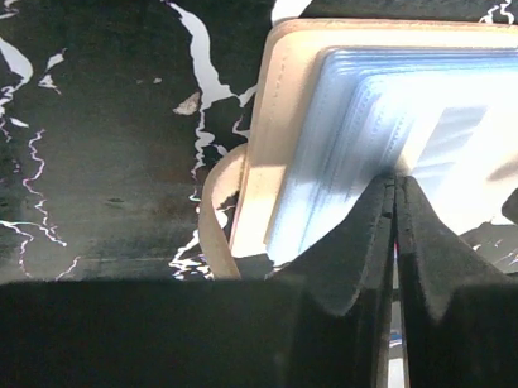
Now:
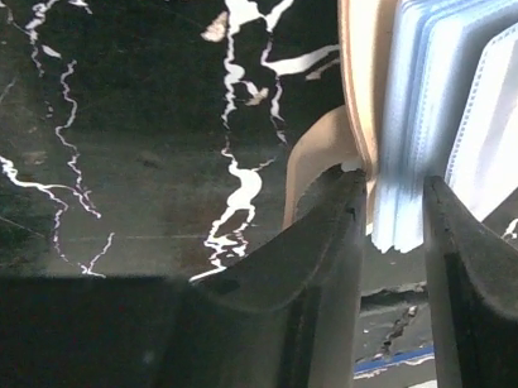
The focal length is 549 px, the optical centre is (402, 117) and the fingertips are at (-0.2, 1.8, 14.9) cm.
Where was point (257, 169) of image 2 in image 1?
[223, 210]
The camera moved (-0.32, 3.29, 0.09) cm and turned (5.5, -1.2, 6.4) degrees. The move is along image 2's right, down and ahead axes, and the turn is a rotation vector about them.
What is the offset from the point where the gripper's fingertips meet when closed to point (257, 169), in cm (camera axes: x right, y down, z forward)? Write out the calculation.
Same point in image 1: (223, 210)
Lens distortion: small
Corrected for the turn = (223, 210) rotated by (-5.5, 1.2, -6.4) degrees = (246, 284)
Parallax in y = 284 − 169 = 115 px
Pixels from centre = 284 − 117 = 167 px
Depth = (focal length × move down − pixels from centre × move ahead) ÷ parallax = (549 × 3.29 − 167 × 0.09) ÷ 115 = (1806.21 − 15.03) ÷ 115 = 1791.18 ÷ 115 = 15.6 cm
Right of the camera = (x − centre x) × depth ÷ focal length = (257 − 402) × 15.6 ÷ 549 = -4.1 cm
Down from the camera = (y − centre y) × depth ÷ focal length = (169 − 117) × 15.6 ÷ 549 = 1.5 cm
From the fingertips = (right, down, depth) − fingertips = (-4.1, 1.5, 15.6) − (-0.2, 1.8, 14.9) = (-3.9, -0.3, 0.7) cm
Would closing now pinch that exact spot? maybe
